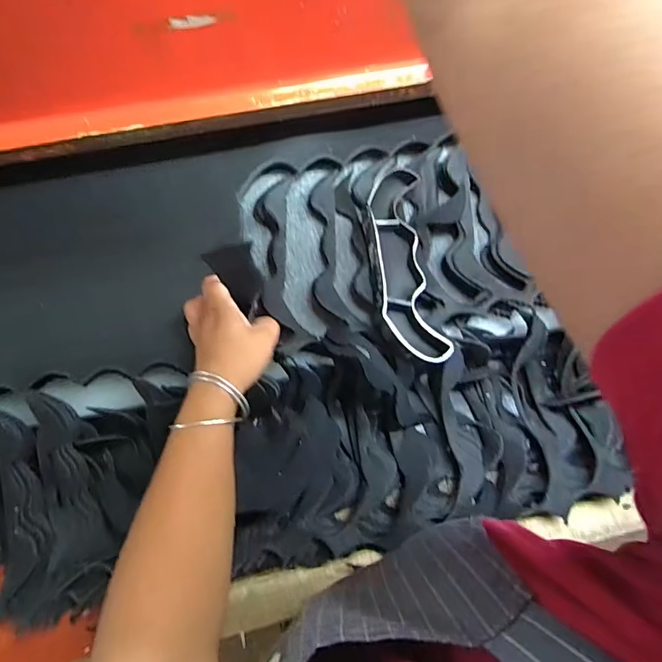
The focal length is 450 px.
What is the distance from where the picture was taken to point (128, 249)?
60.6cm

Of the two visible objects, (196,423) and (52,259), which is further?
(52,259)

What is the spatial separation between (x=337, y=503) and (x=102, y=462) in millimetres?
260

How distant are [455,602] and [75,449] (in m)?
0.417

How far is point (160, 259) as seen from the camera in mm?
626

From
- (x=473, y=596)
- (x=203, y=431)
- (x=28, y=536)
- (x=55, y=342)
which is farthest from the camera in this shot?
(x=55, y=342)

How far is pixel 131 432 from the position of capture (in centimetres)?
48.4

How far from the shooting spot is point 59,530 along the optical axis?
0.444 meters

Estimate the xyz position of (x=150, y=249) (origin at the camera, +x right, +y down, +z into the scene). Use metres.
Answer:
(-0.255, -0.114, 0.617)

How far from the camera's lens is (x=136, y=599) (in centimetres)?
29.1

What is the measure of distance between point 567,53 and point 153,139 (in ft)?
1.531

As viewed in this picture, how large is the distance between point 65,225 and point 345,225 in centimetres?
36.0

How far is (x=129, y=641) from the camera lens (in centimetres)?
27.6

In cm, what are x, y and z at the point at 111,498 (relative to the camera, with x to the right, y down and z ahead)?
(-23.3, 17.8, 46.4)

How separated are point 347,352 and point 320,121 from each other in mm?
297

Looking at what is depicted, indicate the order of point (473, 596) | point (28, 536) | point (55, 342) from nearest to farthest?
point (473, 596) < point (28, 536) < point (55, 342)

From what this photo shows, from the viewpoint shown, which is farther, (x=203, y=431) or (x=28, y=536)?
(x=28, y=536)

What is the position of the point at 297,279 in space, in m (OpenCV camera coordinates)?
(-0.040, -0.061, 0.527)

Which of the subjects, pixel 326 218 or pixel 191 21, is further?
pixel 326 218

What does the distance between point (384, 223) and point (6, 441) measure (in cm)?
45.9

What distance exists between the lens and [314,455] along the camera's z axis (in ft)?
1.530

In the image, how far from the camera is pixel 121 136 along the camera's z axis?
0.478 metres

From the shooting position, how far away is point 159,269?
0.631m
